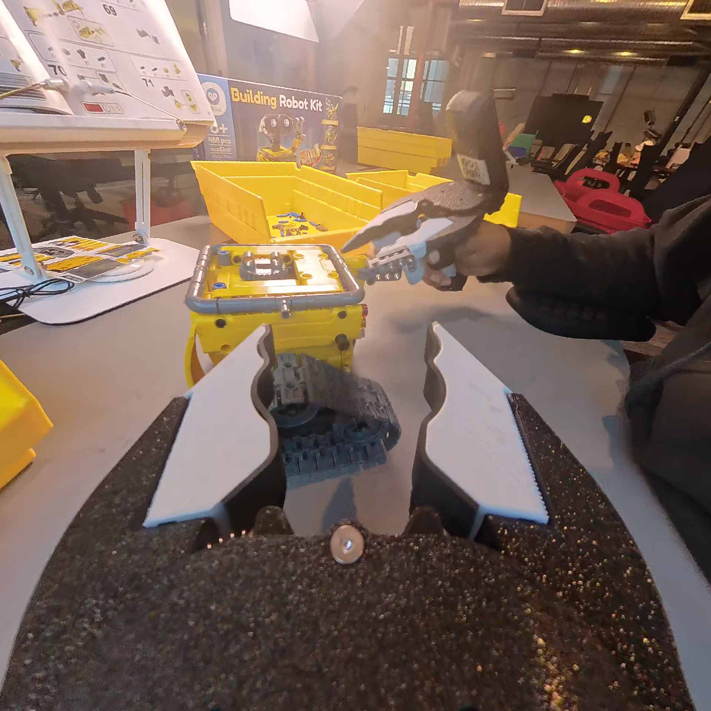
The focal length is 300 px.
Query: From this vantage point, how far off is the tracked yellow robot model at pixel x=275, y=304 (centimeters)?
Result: Measured from the camera, the tracked yellow robot model at pixel x=275, y=304 is 16.2cm away.
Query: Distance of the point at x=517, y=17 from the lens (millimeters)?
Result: The camera sees the point at x=517, y=17 at a depth of 4572mm.
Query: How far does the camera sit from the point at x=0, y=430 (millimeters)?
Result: The z-distance from the camera to the point at x=0, y=430 is 157mm.
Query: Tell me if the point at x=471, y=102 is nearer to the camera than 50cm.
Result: yes
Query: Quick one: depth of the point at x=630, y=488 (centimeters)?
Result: The estimated depth of the point at x=630, y=488 from the camera is 21.9cm.
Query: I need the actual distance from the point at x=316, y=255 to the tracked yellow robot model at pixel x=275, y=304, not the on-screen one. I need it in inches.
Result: Between the point at x=316, y=255 and the tracked yellow robot model at pixel x=275, y=304, the distance is 2.8in.
